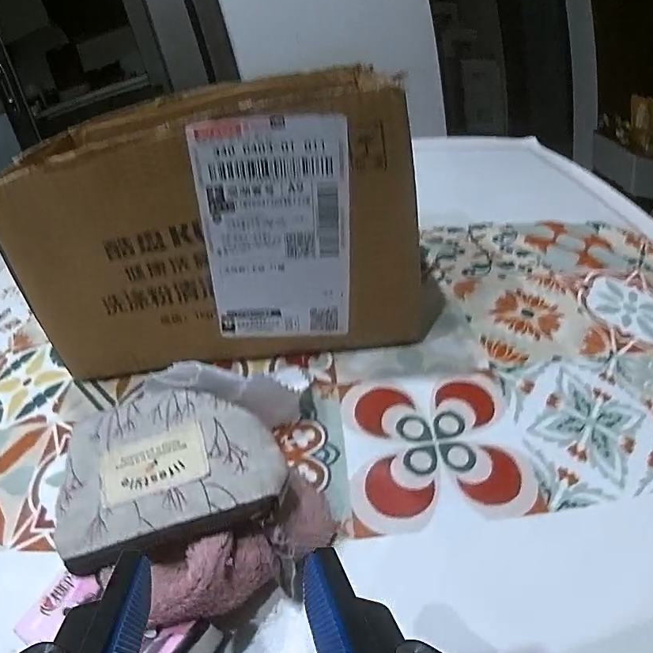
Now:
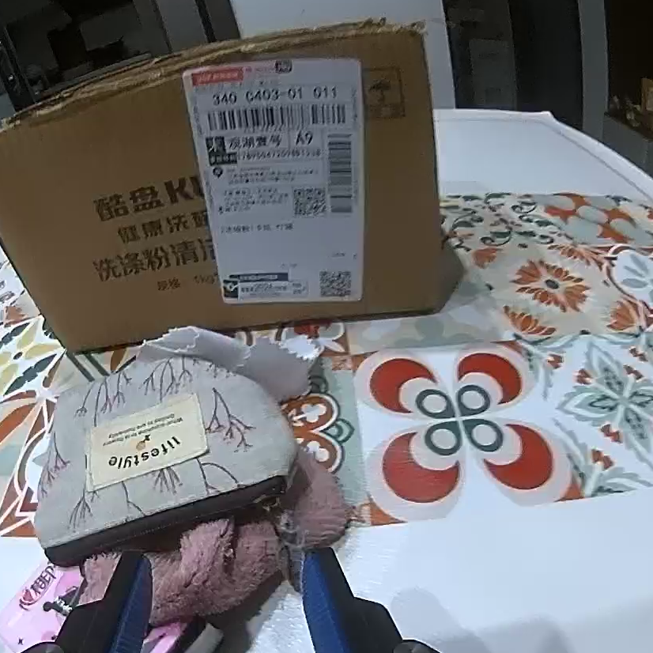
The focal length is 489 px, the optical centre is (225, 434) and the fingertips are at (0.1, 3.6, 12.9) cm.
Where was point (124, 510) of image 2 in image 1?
[136, 525]
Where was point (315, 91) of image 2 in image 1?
[306, 145]
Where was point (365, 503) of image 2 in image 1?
[349, 518]
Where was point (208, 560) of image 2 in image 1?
[211, 568]
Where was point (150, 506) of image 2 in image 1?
[160, 522]
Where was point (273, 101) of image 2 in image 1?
[267, 154]
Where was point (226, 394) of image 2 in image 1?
[225, 423]
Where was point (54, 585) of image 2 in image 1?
[72, 592]
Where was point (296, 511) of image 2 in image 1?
[287, 526]
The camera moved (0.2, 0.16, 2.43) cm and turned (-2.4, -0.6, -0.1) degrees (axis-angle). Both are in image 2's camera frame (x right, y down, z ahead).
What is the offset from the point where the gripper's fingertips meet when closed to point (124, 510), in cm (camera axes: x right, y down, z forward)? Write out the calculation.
Match in image 1: (136, 525)
Lens distortion: small
Corrected for the turn = (136, 525) rotated by (2.4, 0.6, 0.1) degrees = (142, 504)
Shift in x = 142 - 124 = 18 px
Pixels from centre = 142 - 225 = -83 px
Depth = (focal length * move right - pixels from centre * move ahead) / shift = (489 * 0.2 - (-83) * 2.43) / 18 = (97.8 - (-201.69)) / 18 = 299.49 / 18 = 16.6 cm
Right of the camera = (x - centre x) * depth / focal length = (124 - 225) * 16.6 / 489 = -3.4 cm
Down from the camera = (y - centre y) * depth / focal length = (510 - 434) * 16.6 / 489 = 2.6 cm
Offset = (right, down, depth) - fingertips = (-3.4, 2.6, 16.6) - (0.1, 3.6, 12.9) = (-3.5, -1.0, 3.7) cm
Would the fingertips close on that exact spot? no
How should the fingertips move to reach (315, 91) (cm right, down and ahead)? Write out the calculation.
Match in image 1: (306, 145)
Lens distortion: too large to triangulate
Depth by eye ~ 16.4 cm
Right of the camera ~ 3.8 cm
Down from the camera ~ -14.3 cm
Offset = (right, down, depth) - fingertips = (3.8, -14.3, 16.4) - (0.1, 3.6, 12.9) = (3.7, -17.9, 3.5) cm
Would the fingertips close on that exact spot? no
